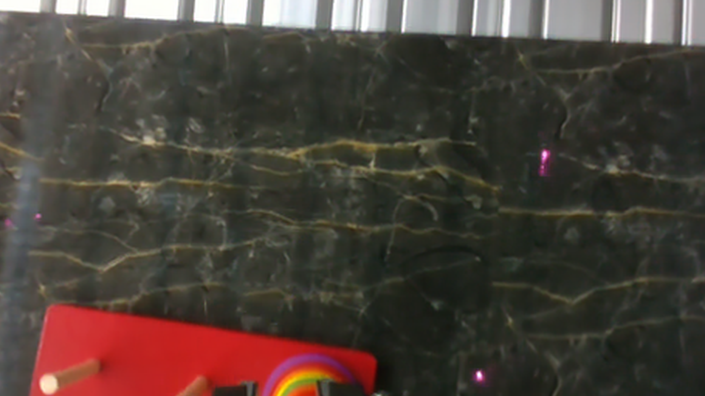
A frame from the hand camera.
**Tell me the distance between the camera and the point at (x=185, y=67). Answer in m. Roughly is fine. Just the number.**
0.39

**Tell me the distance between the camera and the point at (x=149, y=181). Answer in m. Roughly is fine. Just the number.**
0.39

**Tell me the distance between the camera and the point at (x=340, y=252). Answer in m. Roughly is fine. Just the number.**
0.39

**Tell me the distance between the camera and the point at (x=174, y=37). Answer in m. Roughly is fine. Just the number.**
0.40

